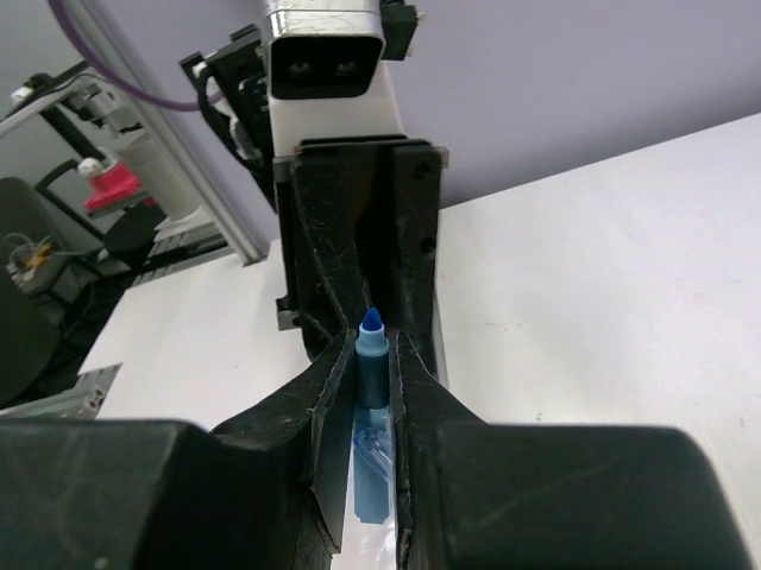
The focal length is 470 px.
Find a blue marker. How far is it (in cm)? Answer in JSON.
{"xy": [371, 344], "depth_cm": 13.3}
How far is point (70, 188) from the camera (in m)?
1.670
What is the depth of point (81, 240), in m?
2.532
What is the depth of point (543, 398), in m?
0.455
